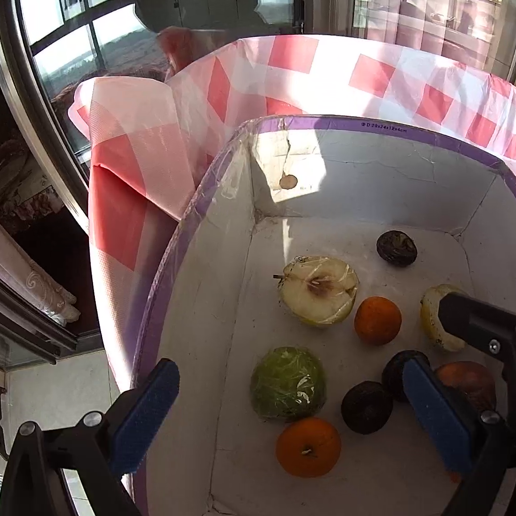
So that the arms' paths don't cross, which object should the right-hand arm in the image handle, the small orange at pixel (309, 446) or the small dark shrivelled fruit at pixel (395, 247)?
the small dark shrivelled fruit
To have a horizontal scan of the image reach the small orange at pixel (309, 446) only after the small dark shrivelled fruit at pixel (395, 247), should it begin at the right or left edge?
right
Counting pixel columns from the left edge, does the red-and-white checked plastic cloth at pixel (155, 137) come before the middle column?
yes
